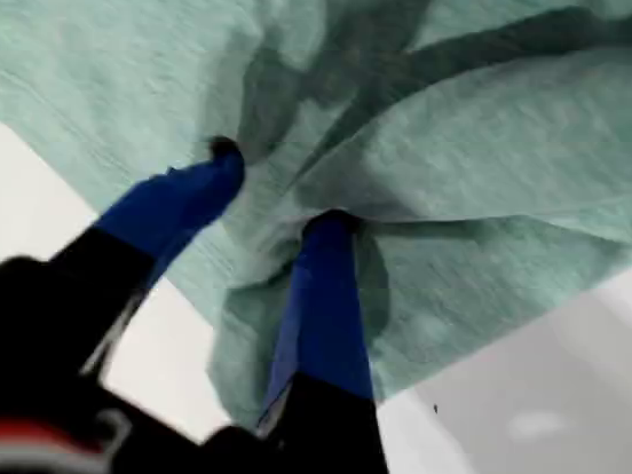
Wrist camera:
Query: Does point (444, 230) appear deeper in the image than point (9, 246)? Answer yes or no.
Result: No.
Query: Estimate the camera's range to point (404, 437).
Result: It's 0.18 m away.
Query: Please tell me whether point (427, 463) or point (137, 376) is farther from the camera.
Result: Point (137, 376), I'd say.
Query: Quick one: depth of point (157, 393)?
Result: I'd say 0.24 m.
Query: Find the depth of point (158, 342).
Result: Around 0.23 m.
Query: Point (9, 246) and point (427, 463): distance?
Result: Just about 0.19 m.
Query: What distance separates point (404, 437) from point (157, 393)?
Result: Estimated: 0.12 m.
